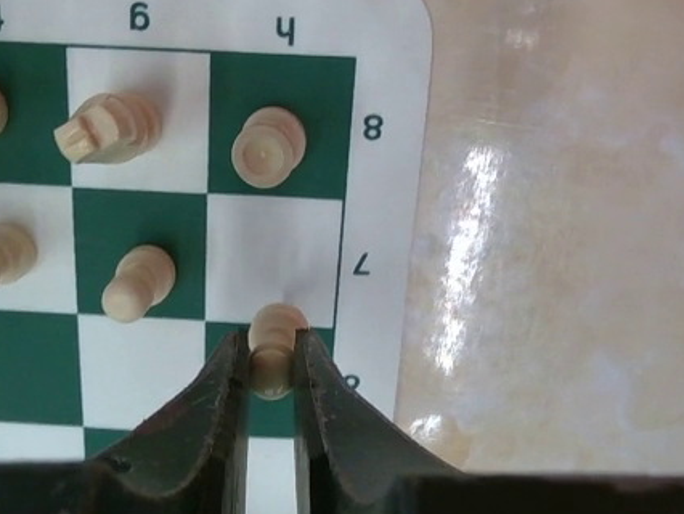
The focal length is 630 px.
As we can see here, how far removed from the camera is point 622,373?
192mm

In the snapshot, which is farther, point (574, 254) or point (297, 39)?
point (574, 254)

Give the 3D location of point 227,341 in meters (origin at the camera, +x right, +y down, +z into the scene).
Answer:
(-0.024, 0.018, 0.131)

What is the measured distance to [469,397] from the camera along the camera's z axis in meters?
0.191

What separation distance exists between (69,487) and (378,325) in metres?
0.152

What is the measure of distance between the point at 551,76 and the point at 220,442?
130 millimetres

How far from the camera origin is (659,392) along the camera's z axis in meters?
0.195

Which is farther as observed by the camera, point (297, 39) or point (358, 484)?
point (297, 39)

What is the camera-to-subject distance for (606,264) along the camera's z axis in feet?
0.597

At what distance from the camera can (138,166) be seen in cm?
16.5

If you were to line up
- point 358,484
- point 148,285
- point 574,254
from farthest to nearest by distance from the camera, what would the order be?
point 574,254 → point 148,285 → point 358,484

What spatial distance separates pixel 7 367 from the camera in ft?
0.586

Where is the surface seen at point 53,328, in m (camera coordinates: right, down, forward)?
(-0.084, 0.021, 0.176)

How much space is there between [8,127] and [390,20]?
104 millimetres

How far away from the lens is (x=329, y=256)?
175 millimetres

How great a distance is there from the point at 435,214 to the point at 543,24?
0.179 feet

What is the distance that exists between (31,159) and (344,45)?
0.290ft

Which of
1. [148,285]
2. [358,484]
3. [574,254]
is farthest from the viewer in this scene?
[574,254]

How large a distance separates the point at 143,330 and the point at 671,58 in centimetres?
15.9

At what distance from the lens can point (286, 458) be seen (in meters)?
0.192

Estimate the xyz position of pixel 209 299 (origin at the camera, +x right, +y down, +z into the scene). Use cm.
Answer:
(-3.8, 1.2, 17.6)

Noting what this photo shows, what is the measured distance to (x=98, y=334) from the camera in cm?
17.8

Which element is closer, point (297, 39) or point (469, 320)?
point (297, 39)
